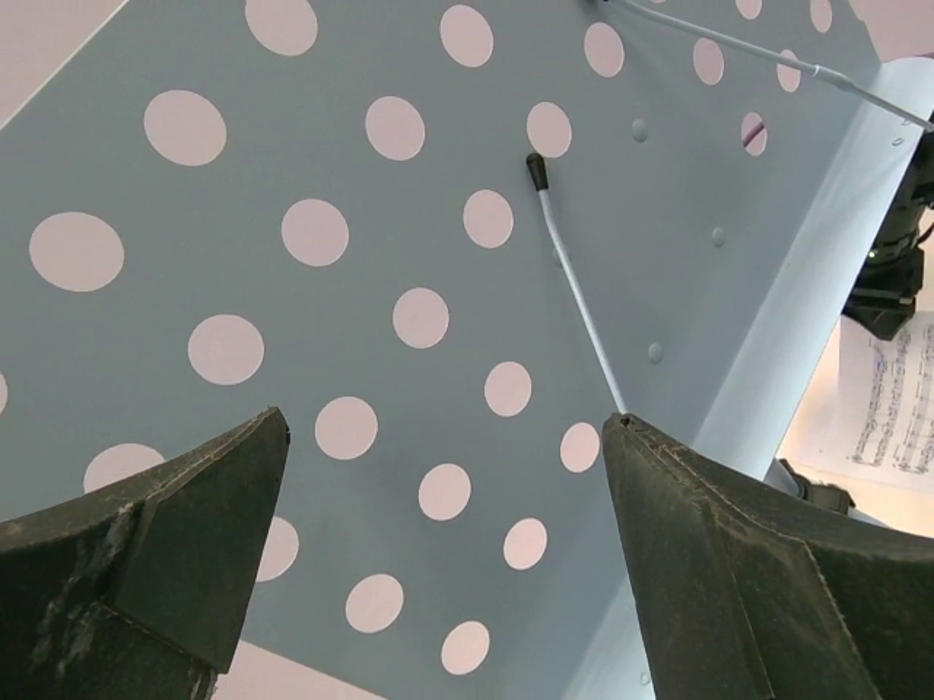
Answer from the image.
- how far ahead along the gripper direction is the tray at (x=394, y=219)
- 0.07m from the fingertips.
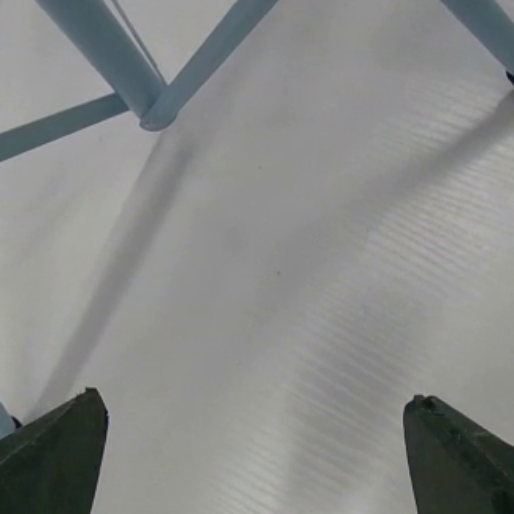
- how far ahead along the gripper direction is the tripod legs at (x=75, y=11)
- 0.14m from the fingertips.
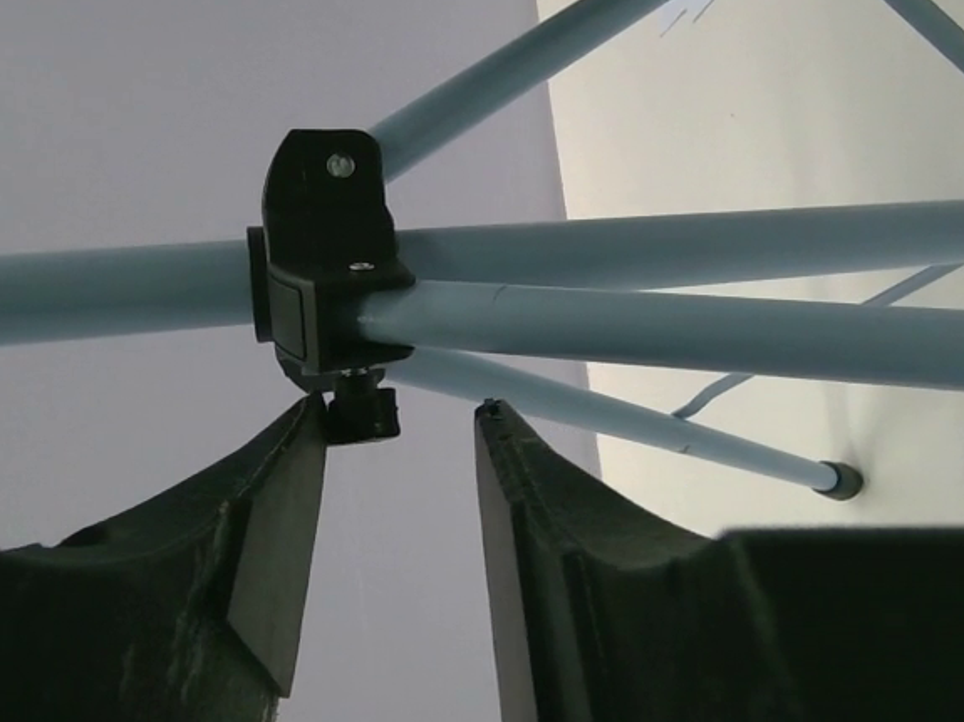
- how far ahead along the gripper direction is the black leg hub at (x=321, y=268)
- 0.02m from the fingertips.
